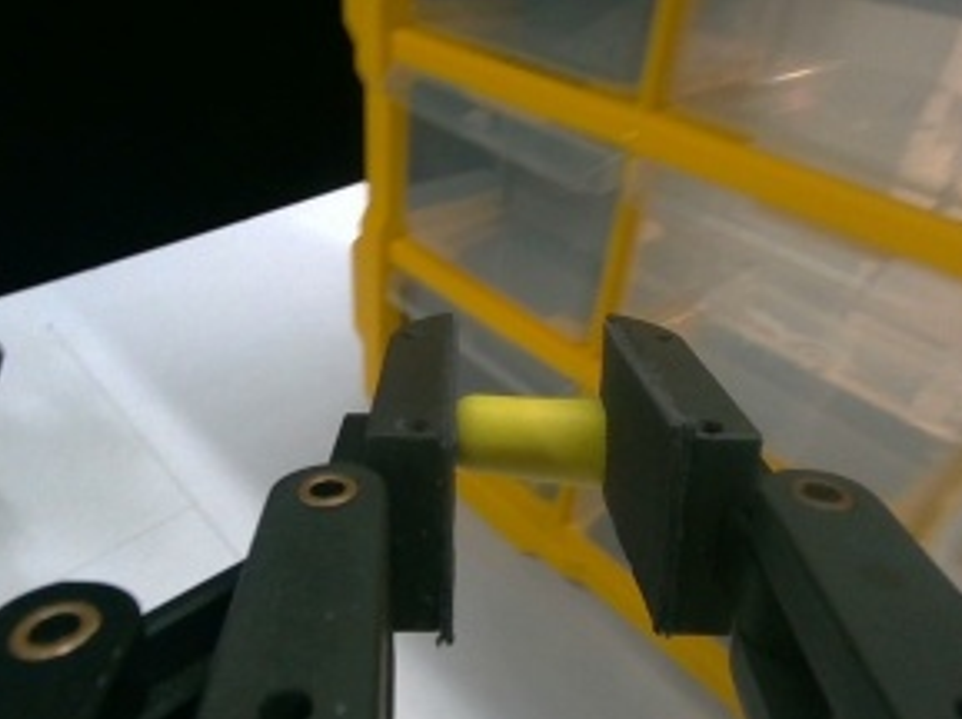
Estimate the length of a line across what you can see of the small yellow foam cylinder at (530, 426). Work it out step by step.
Physical size ~ 1.0 cm
Endpoints: (528, 477), (532, 397)
Size in the image = sqrt((532 - 528)**2 + (477 - 397)**2) = 80 px
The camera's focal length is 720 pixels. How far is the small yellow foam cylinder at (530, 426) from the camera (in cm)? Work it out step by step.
Depth = focal length * physical size / size in the image = 720 * 1.0 / 80 = 9.0 cm
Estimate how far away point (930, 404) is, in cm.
18.8
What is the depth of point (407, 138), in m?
0.314
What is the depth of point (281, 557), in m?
0.062
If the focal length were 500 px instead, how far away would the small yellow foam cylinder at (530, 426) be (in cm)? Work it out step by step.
Depth = focal length * physical size / size in the image = 500 * 1.0 / 80 = 6.2 cm
